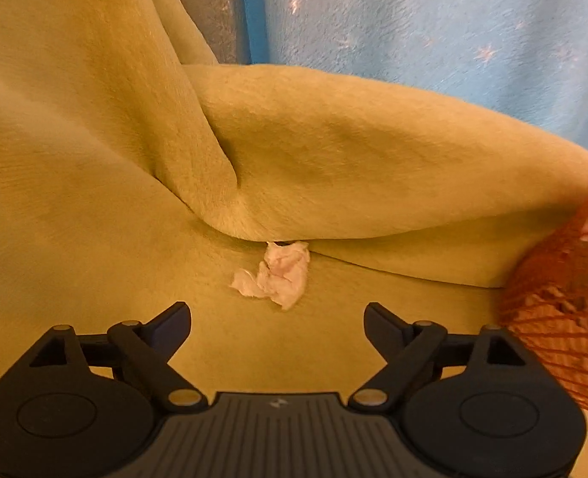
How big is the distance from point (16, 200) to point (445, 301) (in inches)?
12.99

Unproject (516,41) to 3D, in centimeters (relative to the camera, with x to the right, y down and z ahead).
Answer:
(22.7, -19.8, 21.5)

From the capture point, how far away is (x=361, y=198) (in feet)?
0.761

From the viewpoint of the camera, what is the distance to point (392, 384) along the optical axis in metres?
0.067

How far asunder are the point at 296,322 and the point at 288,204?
0.326 ft

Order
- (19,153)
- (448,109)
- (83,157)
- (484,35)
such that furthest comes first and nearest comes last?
(484,35), (448,109), (83,157), (19,153)

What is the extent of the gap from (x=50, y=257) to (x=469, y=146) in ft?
0.894

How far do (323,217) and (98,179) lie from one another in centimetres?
16.9

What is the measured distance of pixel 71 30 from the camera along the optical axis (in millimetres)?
114

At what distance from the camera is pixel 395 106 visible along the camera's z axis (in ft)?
0.604

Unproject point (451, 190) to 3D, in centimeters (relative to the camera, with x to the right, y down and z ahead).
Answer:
(11.1, -3.3, 20.3)

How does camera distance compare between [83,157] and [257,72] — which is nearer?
[83,157]

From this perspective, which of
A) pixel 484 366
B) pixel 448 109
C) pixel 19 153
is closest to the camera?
pixel 484 366

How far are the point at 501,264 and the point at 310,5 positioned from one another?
0.959ft

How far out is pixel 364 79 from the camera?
19.2 cm

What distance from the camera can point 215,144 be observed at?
22.5 cm

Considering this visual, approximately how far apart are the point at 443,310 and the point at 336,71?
0.251 meters

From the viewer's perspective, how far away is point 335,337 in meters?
0.255

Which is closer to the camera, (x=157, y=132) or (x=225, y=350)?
(x=157, y=132)

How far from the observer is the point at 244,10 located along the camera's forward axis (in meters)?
0.248

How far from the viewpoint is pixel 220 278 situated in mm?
285

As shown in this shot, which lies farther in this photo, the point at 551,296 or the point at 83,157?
the point at 551,296

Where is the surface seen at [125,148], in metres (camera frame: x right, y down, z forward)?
(-0.114, -0.062, 0.188)
